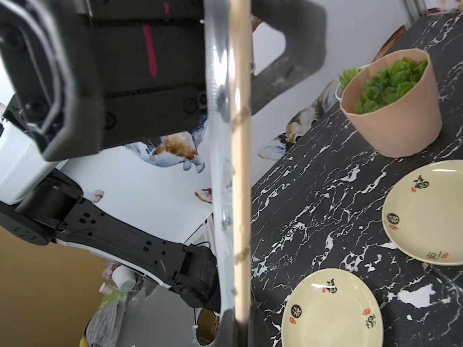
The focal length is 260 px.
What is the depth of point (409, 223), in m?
0.370
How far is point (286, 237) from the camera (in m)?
0.530
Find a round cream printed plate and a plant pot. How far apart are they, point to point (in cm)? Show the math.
Round cream printed plate: at (332, 320), depth ≈ 36.7 cm
Plant pot: at (401, 128), depth ≈ 38.9 cm
Gap in the image plane ≈ 28.2 cm
Depth gap = 38.9 - 36.7 = 2.2 cm
Total distance = √(gap in the image plane² + depth gap²) = √(28.2² + 2.2²) = 28.3 cm
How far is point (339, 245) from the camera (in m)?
0.433
